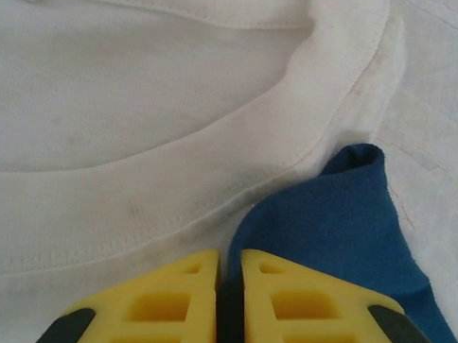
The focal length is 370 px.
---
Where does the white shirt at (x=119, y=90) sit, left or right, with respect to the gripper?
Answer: left
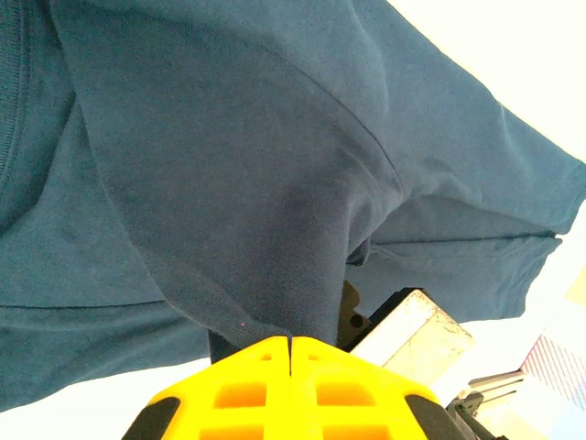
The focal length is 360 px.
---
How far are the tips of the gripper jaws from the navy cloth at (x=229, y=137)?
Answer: 11.3 centimetres
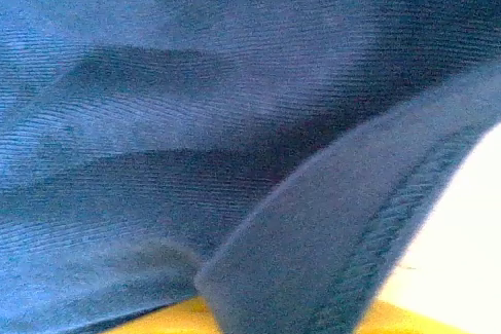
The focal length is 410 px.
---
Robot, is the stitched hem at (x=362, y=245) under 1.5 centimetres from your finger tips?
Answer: no
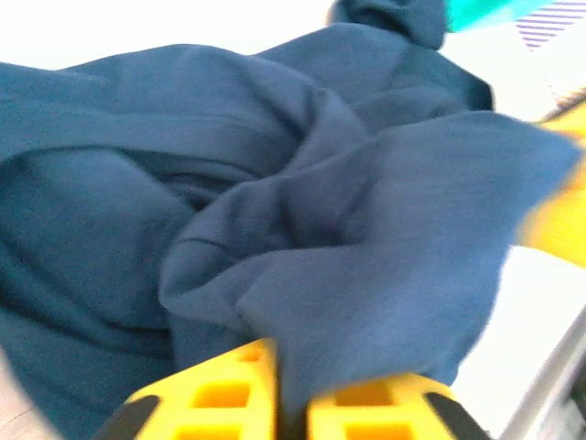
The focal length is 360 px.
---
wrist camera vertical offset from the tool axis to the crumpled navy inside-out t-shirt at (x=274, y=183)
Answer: up by 2.3 centimetres
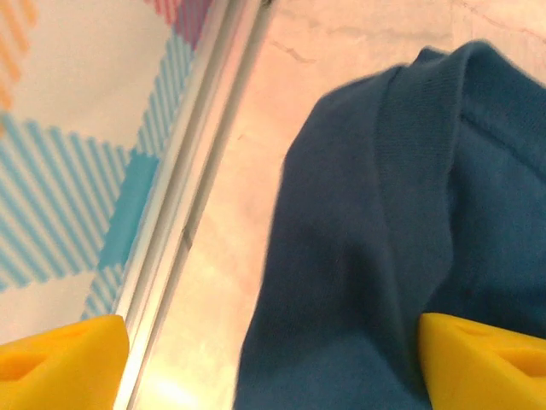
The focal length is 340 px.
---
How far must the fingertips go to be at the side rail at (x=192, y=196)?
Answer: 13.3 centimetres
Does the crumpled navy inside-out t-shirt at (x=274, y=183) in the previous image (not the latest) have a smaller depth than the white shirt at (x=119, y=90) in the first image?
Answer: no
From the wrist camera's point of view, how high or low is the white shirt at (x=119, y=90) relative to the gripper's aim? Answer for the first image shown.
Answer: up by 4.3 centimetres
